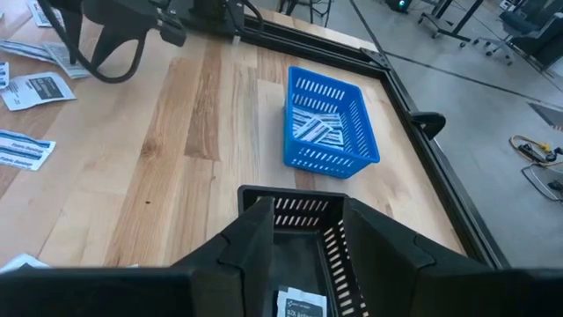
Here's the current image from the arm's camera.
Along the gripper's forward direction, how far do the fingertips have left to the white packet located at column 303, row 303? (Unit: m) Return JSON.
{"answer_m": 0.090}
